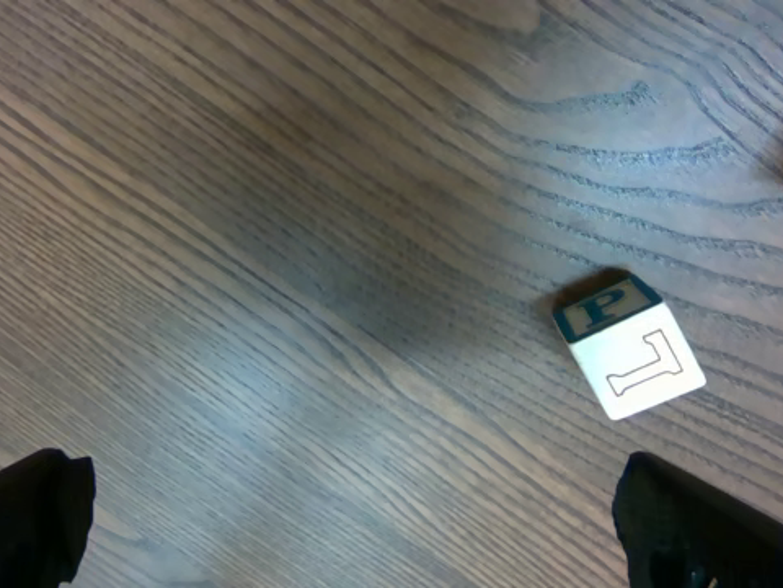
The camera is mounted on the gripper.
Input: Is the gripper going to be short of the cream-white cube at 619,329 even after moving 29 millimetres in the direction it points? Return a boolean.
Output: true
Input: Lateral shift needed to align the end effector with the cream-white cube at 619,329 in mm? Number only. Count right as positive.
Output: 85
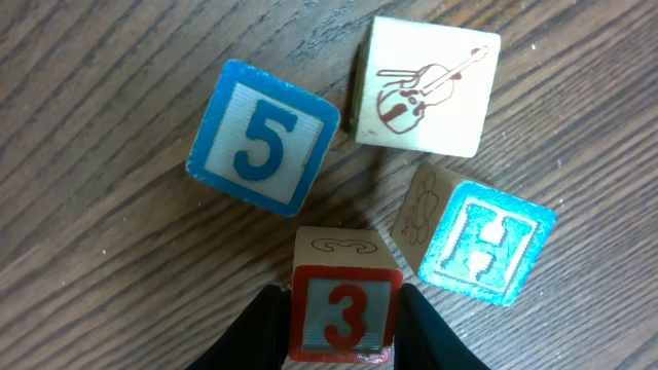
Input: Lateral shift needed to align the end effector with the cream-white cube at 426,71 in mm? Number only. Count right as positive.
Output: 23
